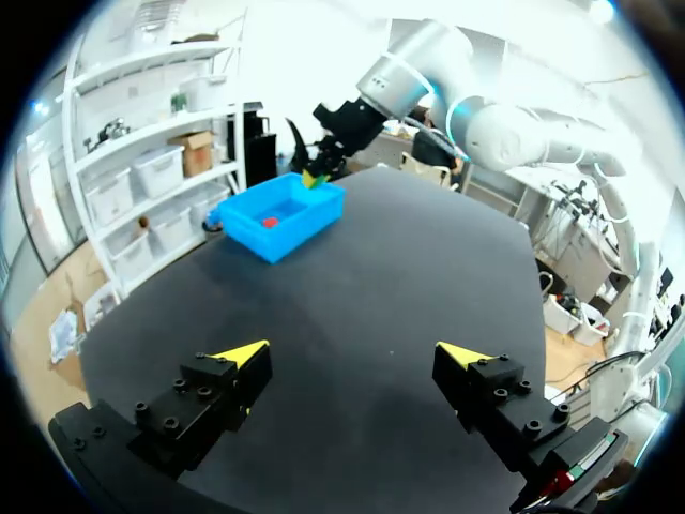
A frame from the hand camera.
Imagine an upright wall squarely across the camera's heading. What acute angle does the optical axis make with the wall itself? 51 degrees
